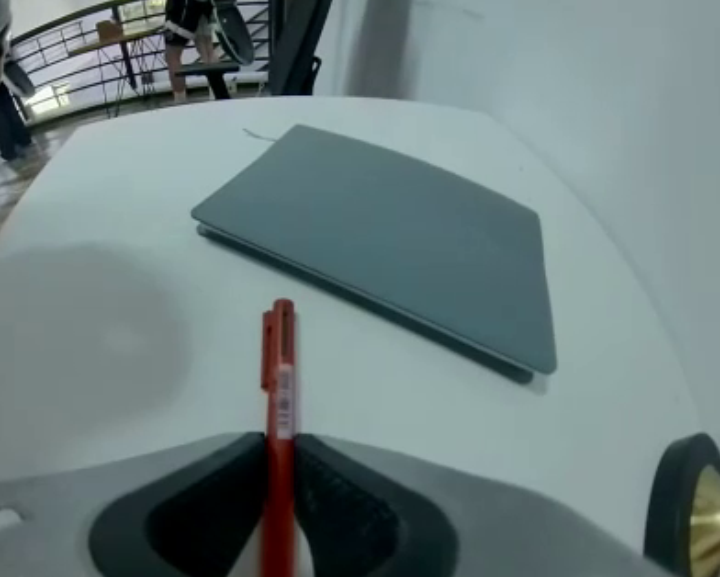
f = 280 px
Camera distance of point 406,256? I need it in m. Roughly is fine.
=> Point 406,256 appears at a camera distance of 0.17 m.
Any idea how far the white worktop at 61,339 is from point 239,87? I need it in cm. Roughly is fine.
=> Straight-line distance, the white worktop at 61,339 to point 239,87: 302 cm.
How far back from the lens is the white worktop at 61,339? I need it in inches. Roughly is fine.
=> In this image, the depth of the white worktop at 61,339 is roughly 4 in.
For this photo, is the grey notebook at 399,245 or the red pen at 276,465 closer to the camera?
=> Between the grey notebook at 399,245 and the red pen at 276,465, the one that comes first in depth is the red pen.
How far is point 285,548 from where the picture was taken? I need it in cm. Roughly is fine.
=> The camera is separated from point 285,548 by 7 cm.
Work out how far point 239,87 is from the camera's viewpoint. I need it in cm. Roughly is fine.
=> The distance between the lens and point 239,87 is 217 cm.
